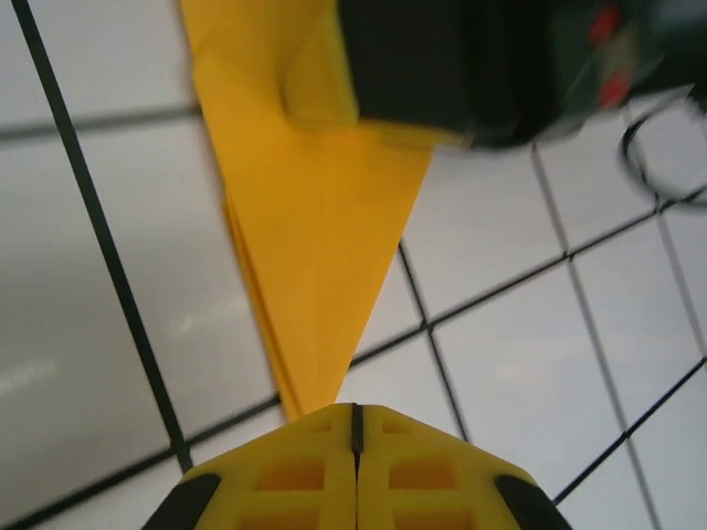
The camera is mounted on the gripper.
How far in front of the end effector tip, along its axis, is the orange-yellow paper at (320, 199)?
A. 0.15 m
B. 0.05 m
C. 0.09 m
D. 0.26 m
C
Q: in the end effector's frame, how should the end effector translate to align with the orange-yellow paper?
A. 0.01 m left and 0.02 m down
B. 0.01 m left and 0.02 m up
B
